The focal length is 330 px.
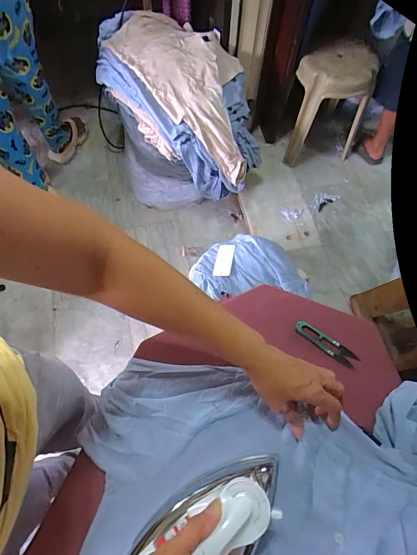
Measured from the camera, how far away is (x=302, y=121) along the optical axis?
146.4 centimetres

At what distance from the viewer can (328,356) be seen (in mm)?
499

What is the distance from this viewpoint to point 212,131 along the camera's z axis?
3.997 ft

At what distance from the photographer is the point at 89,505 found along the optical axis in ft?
1.421

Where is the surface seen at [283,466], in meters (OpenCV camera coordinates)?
(0.098, 0.248, 0.437)

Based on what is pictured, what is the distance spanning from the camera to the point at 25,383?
41.6 cm

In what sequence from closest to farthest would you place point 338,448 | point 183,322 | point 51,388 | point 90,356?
point 183,322 → point 338,448 → point 51,388 → point 90,356

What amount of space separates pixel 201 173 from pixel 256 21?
0.604 metres

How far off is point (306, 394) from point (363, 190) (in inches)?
58.10

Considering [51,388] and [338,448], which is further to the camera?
[51,388]

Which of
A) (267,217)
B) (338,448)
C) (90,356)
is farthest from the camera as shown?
(267,217)

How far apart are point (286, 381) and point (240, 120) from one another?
3.818 ft

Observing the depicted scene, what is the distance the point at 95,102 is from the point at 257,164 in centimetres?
99.2

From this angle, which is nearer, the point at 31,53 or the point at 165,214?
the point at 31,53

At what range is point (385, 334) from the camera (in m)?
1.210

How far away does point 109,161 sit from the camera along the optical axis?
64.75 inches

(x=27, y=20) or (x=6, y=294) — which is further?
(x=6, y=294)

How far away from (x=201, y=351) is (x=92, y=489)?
0.230 meters

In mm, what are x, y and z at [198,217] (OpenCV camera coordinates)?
(-49, -284, 1568)

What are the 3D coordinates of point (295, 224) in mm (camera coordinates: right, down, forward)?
(393, -240, 1510)

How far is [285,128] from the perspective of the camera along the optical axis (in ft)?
5.636

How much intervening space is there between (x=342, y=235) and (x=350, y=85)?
595mm

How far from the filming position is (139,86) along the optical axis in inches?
46.34
